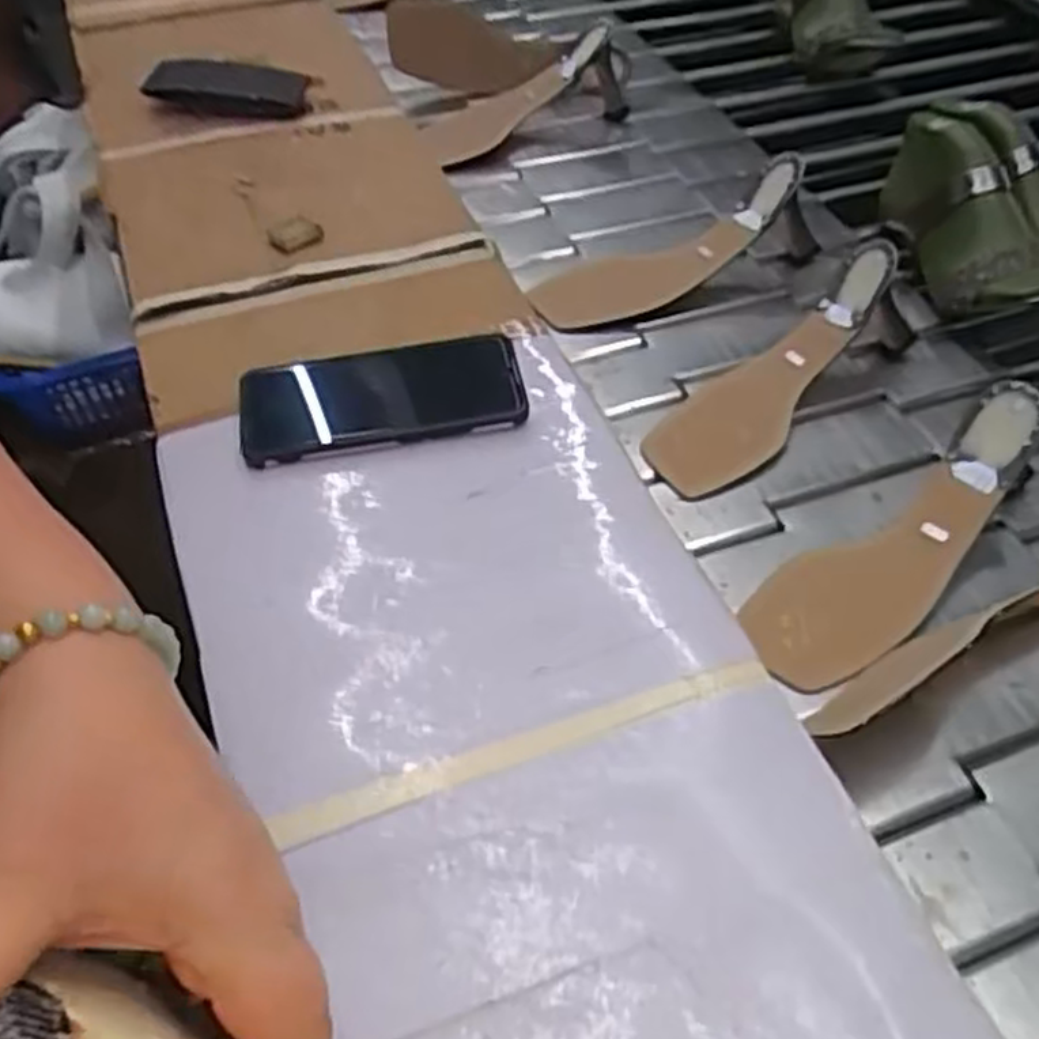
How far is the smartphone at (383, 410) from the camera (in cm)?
59.4
